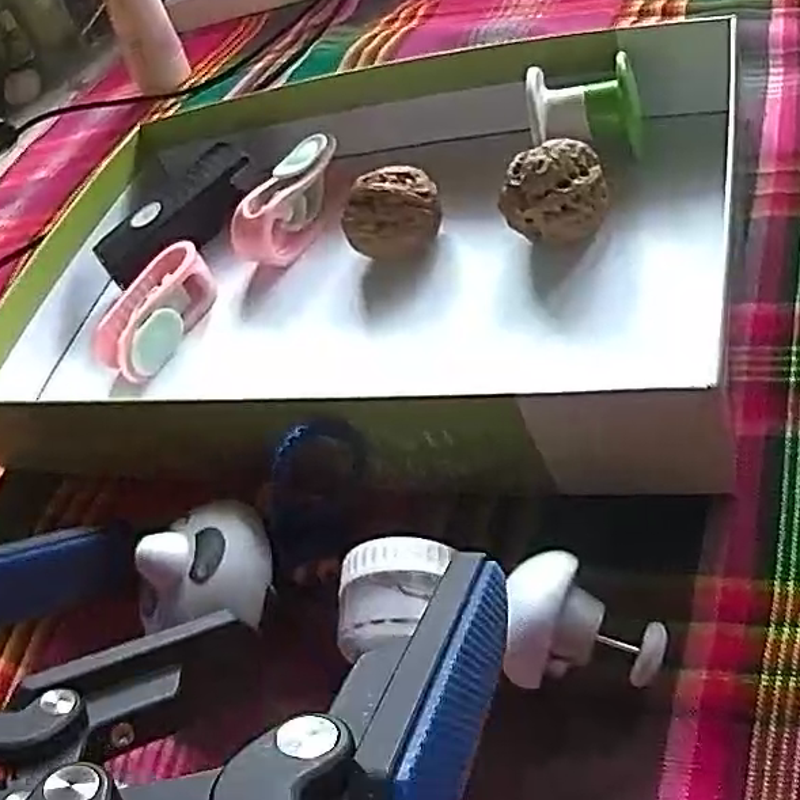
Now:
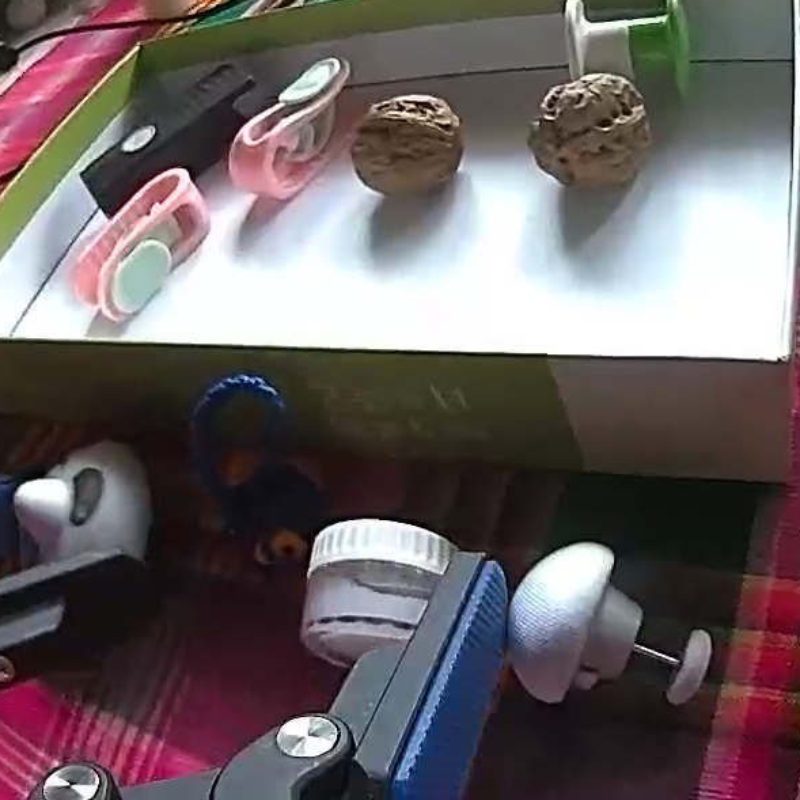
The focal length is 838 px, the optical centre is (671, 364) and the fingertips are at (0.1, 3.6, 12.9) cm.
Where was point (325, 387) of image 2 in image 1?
[328, 433]
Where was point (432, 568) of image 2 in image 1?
[435, 571]
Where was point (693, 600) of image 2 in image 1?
[652, 598]
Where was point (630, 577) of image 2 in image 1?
[593, 579]
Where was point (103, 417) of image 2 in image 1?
[130, 471]
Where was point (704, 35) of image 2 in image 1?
[652, 95]
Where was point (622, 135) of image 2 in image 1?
[581, 194]
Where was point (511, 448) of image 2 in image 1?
[491, 479]
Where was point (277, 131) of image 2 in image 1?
[273, 204]
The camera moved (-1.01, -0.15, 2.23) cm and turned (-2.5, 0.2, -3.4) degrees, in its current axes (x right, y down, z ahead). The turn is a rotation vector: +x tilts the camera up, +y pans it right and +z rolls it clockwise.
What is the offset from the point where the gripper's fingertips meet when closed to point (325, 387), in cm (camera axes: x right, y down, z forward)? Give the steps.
Same point in image 1: (328, 433)
Lens distortion: too large to triangulate
Depth ≈ 14.4 cm
Right of the camera ≈ -6.3 cm
Down from the camera ≈ 0.4 cm
Offset = (right, down, depth) − fingertips = (-6.3, 0.4, 14.4) − (0.1, 3.6, 12.9) = (-6.4, -3.2, 1.5) cm
Is that point where the fingertips would close? no
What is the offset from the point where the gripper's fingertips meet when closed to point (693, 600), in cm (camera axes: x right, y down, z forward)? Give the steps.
Same point in image 1: (652, 598)
Lens distortion: small
With the camera's turn undone = (652, 598) rotated by (2.5, -0.2, 3.4) degrees = (637, 557)
Shift in x = 637 − 693 = -56 px
Pixels from centre = 637 − 671 = -34 px
Depth = (focal length × move right − pixels from centre × move ahead) / shift = (838 × (-1.01) − (-34) × 2.23) / (-56) = (-846.38 − (-75.82)) / (-56) = -770.56 / (-56) = 13.8 cm
Right of the camera = (x − centre x) × depth / focal length = (693 − 671) × 13.8 / 838 = 0.4 cm
Down from the camera = (y − centre y) × depth / focal length = (600 − 364) × 13.8 / 838 = 3.9 cm
Offset = (right, down, depth) − fingertips = (0.4, 3.9, 13.8) − (0.1, 3.6, 12.9) = (0.3, 0.3, 0.9) cm
Is that point where the fingertips would close? maybe
